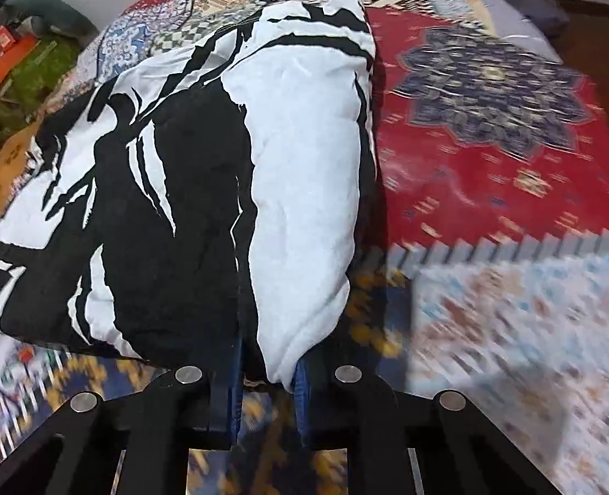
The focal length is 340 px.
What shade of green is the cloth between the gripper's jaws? It's black and white, not green.
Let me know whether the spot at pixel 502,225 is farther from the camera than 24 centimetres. No.
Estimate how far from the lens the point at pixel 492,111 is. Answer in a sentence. Seen from the camera, the point at pixel 492,111 lies at a depth of 14.6 centimetres.
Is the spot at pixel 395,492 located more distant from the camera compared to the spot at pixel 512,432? No.
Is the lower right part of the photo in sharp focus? No, the patterned fabric there looks blurry.
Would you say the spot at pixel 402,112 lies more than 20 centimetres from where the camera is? No.
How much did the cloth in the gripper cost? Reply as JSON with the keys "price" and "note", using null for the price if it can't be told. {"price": null, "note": "The photo doesn't show what the cloth cost."}
